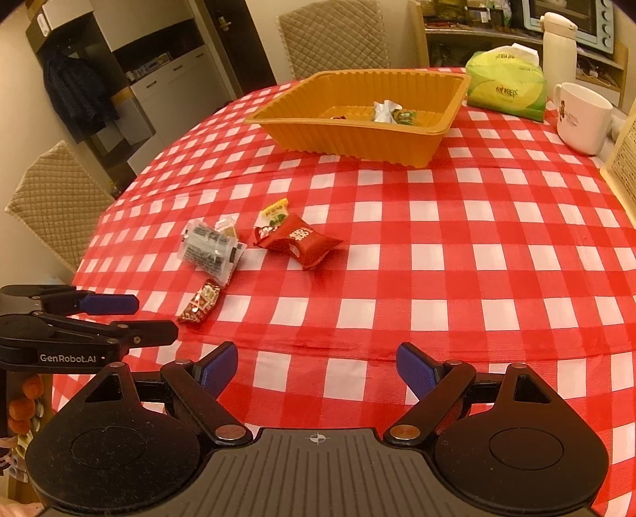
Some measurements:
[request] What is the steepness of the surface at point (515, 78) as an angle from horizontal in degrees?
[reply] 58 deg.
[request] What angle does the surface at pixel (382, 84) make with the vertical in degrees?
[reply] 15 deg.
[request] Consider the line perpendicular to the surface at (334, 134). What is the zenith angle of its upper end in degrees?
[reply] 73 deg.
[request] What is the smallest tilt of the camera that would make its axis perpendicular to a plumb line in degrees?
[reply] 48 deg.
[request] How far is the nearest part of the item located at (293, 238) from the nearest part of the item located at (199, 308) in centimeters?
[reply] 5.2 centimetres.
